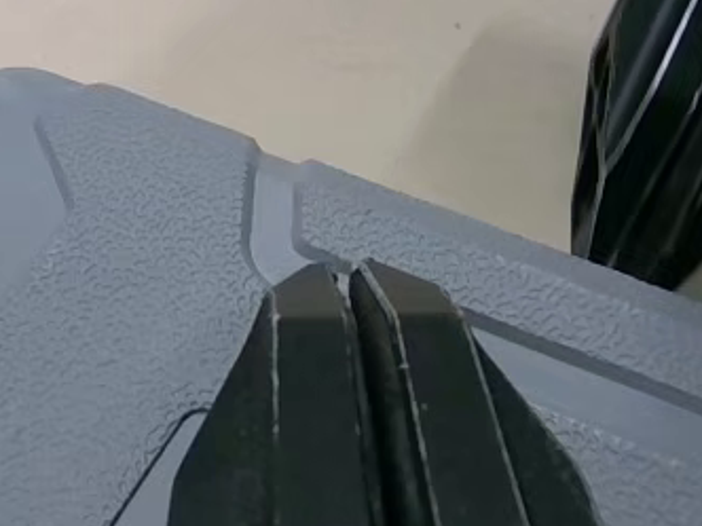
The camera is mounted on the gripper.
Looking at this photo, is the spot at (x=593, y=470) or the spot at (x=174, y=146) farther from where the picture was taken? the spot at (x=174, y=146)
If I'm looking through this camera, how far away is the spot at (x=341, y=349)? 7.1 centimetres
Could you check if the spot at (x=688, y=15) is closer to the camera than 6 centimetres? no
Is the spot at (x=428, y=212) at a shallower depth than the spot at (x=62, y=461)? no
